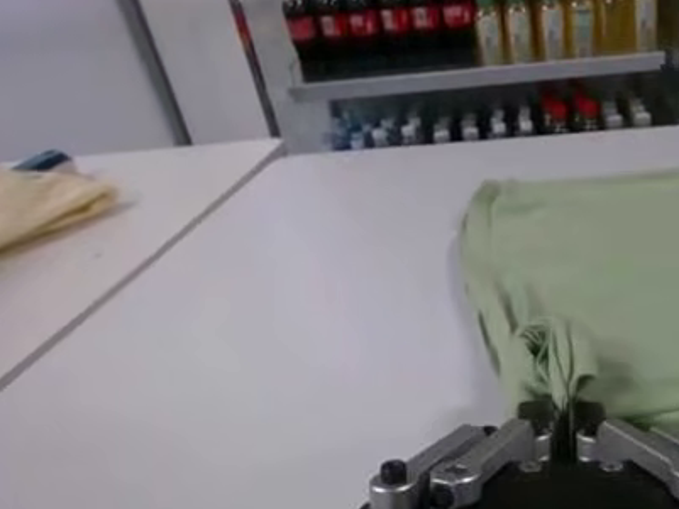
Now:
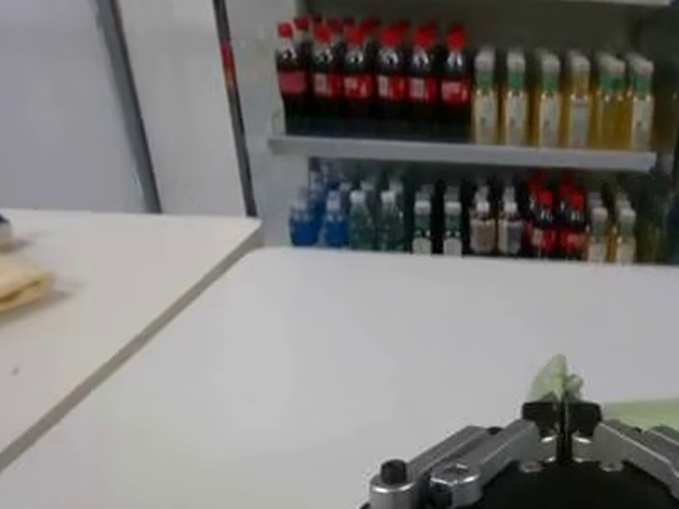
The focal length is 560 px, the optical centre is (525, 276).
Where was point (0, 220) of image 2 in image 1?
[65, 158]
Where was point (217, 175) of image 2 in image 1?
[250, 139]
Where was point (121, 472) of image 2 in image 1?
[188, 303]
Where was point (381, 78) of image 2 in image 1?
[385, 12]
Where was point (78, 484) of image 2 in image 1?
[158, 312]
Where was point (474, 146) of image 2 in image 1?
[484, 68]
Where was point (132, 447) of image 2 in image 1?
[195, 288]
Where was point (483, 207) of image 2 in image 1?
[499, 128]
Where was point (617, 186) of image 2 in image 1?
[630, 93]
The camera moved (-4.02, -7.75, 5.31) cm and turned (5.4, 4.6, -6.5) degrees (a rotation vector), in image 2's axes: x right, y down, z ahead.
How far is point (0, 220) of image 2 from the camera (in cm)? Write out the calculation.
In image 1: (65, 158)
Lens distortion: small
With the camera's turn undone = (65, 158) rotated by (-5.4, -4.6, 6.5) degrees = (10, 149)
Disparity in y = 149 - 220 = -71 px
Pixels from centre = 149 - 276 = -127 px
Depth = (focal length * move down - pixels from centre * move ahead) / disparity = (560 * (-7.75) - (-127) * 5.31) / (-71) = (-4340 - (-674.37)) / (-71) = -3665.63 / (-71) = 51.6 cm
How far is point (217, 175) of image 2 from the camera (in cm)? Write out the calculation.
In image 1: (250, 139)
Lens distortion: small
With the camera's turn undone = (250, 139) rotated by (-5.4, -4.6, 6.5) degrees = (214, 156)
Disparity in y = 156 - 175 = -19 px
Pixels from centre = 156 - 276 = -120 px
Depth = (focal length * move down - pixels from centre * move ahead) / disparity = (560 * (-7.75) - (-120) * 5.31) / (-19) = (-4340 - (-637.2)) / (-19) = -3702.8 / (-19) = 194.9 cm
